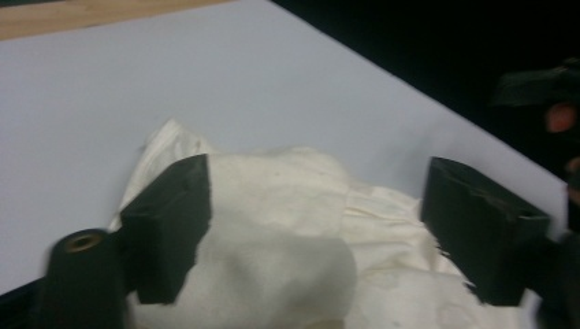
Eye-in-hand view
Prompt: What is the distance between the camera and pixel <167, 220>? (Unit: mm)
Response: 64 mm

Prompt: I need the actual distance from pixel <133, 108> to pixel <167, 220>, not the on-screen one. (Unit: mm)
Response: 216 mm

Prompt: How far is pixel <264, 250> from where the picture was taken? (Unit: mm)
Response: 130 mm

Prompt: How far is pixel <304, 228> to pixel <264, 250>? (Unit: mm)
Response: 40 mm

